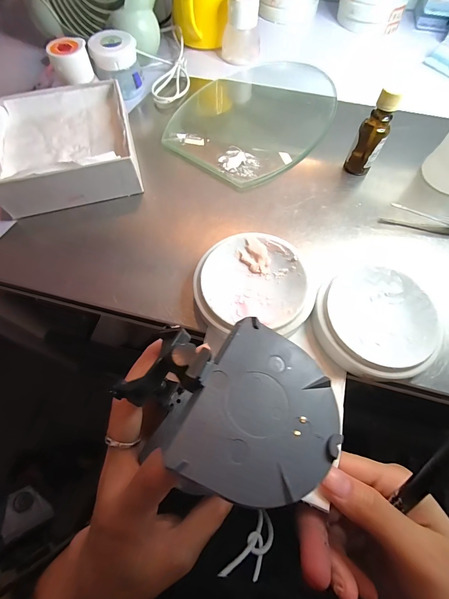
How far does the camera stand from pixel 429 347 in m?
0.203

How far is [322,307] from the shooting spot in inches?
8.41

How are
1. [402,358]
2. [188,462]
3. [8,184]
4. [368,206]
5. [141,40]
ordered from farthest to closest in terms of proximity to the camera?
[141,40]
[368,206]
[8,184]
[402,358]
[188,462]

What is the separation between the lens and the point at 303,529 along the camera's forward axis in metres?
0.148

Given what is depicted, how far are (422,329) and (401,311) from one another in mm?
18

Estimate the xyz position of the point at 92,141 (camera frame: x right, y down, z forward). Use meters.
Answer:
(-0.129, -0.154, 0.283)

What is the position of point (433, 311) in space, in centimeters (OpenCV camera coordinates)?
(15.3, 0.9, 21.3)

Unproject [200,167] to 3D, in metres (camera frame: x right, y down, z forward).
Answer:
(-0.024, -0.133, 0.293)

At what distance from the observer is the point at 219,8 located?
363mm

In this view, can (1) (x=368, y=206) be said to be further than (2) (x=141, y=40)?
No

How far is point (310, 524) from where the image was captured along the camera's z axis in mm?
149

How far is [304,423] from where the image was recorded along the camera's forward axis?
11.6 cm

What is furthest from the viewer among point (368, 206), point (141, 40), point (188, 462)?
point (141, 40)

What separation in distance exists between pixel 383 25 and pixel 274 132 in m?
0.286

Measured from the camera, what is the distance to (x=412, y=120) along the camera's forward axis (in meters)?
0.336

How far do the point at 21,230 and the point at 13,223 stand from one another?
12mm

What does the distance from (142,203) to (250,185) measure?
108mm

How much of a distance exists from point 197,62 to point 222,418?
44.5cm

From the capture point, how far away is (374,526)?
140 millimetres

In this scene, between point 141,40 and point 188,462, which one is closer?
point 188,462

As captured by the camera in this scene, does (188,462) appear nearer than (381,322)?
Yes

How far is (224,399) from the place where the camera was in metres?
0.116

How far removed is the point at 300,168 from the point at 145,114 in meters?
0.229
